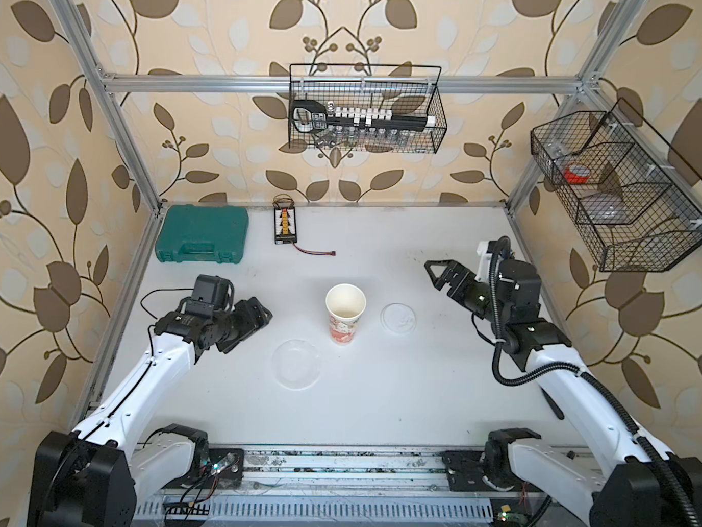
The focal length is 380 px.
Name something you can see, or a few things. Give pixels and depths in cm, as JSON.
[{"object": "white black connector strip", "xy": [347, 114], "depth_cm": 83.0}, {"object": "red item in basket", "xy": [573, 177], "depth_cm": 83.1}, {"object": "clear plastic bag in basket", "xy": [601, 207], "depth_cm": 81.0}, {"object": "black handled scissors", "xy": [314, 106], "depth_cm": 82.0}]
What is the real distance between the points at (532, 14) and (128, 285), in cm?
123.7
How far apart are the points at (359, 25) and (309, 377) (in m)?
0.817
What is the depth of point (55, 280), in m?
0.801
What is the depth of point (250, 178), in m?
1.196
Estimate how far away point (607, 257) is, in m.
0.663
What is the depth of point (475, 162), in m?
1.142
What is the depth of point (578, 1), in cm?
81.4
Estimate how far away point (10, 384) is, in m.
0.694
